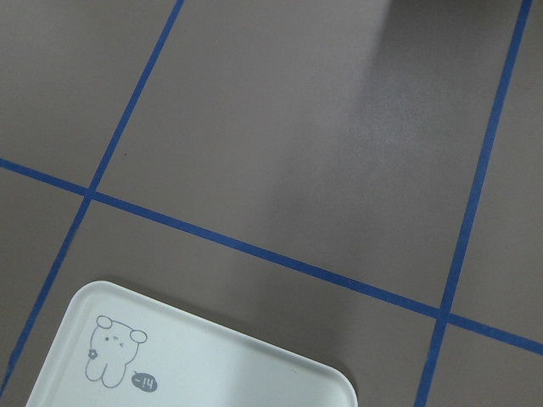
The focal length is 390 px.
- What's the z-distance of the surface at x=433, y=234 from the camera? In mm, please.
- 398 millimeters.
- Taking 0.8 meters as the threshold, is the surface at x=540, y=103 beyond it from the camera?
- No.
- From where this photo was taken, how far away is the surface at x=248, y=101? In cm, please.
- 45.6 centimeters.
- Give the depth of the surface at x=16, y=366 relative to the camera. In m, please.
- 0.415 meters.
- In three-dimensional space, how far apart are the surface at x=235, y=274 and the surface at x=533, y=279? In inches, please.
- 11.5 inches.
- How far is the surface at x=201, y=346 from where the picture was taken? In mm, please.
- 396 millimeters.
